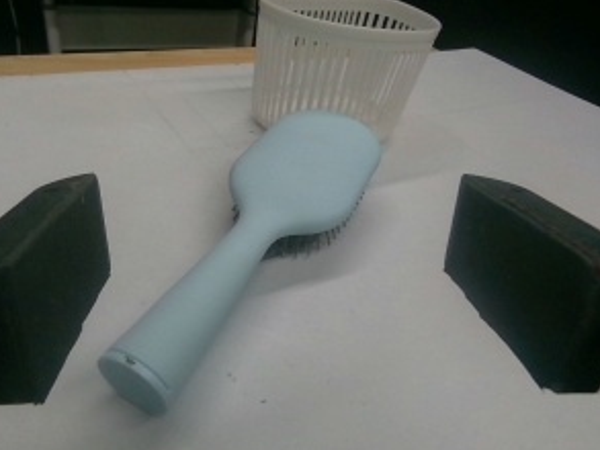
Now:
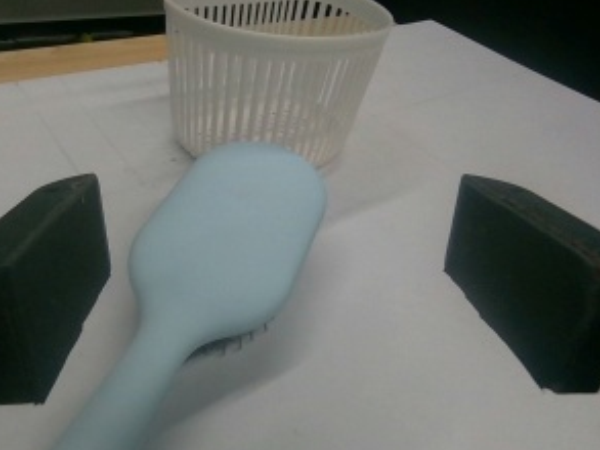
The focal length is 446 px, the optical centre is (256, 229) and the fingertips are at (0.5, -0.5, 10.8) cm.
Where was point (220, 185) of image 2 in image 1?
[297, 133]
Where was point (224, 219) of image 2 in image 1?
[301, 155]
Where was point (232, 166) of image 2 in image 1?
[306, 123]
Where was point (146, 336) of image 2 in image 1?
[243, 225]
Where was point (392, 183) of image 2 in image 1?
[432, 164]
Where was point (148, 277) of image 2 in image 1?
[244, 186]
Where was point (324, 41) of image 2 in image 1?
[384, 33]
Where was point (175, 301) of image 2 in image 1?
[265, 202]
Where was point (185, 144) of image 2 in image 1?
[262, 119]
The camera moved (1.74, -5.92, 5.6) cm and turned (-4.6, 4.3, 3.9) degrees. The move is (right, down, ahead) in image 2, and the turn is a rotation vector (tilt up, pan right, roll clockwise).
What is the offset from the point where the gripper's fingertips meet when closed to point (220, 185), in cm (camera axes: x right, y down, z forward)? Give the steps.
Same point in image 1: (297, 133)
Lens distortion: small
With the camera's turn undone = (297, 133) rotated by (4.6, -4.3, -3.9) degrees = (256, 94)
Disparity in y = 94 - 185 = -91 px
Pixels from centre = 94 - 229 = -135 px
Depth = (focal length * move down - pixels from centre * move ahead) / disparity = (446 * (-5.92) - (-135) * 5.6) / (-91) = (-2640.32 - (-756)) / (-91) = -1884.32 / (-91) = 20.7 cm
Right of the camera = (x - centre x) * depth / focal length = (220 - 256) * 20.7 / 446 = -1.7 cm
Down from the camera = (y - centre y) * depth / focal length = (185 - 229) * 20.7 / 446 = -2.0 cm
From the fingertips = (right, down, depth) - fingertips = (-1.7, -2.0, 20.7) - (0.5, -0.5, 10.8) = (-2.2, -1.5, 9.9) cm
Between the fingers? no
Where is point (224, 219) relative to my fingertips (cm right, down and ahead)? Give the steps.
Same point in image 1: (301, 155)
Lens distortion: small
With the camera's turn undone = (301, 155) rotated by (4.6, -4.3, -3.9) degrees = (261, 116)
Disparity in y = 116 - 219 = -103 px
Pixels from centre = 116 - 229 = -113 px
Depth = (focal length * move down - pixels from centre * move ahead) / disparity = (446 * (-5.92) - (-113) * 5.6) / (-103) = (-2640.32 - (-632.8)) / (-103) = -2007.52 / (-103) = 19.5 cm
Right of the camera = (x - centre x) * depth / focal length = (224 - 256) * 19.5 / 446 = -1.4 cm
Down from the camera = (y - centre y) * depth / focal length = (219 - 229) * 19.5 / 446 = -0.4 cm
From the fingertips = (right, down, depth) - fingertips = (-1.4, -0.4, 19.5) - (0.5, -0.5, 10.8) = (-1.9, 0.1, 8.7) cm
Between the fingers? no
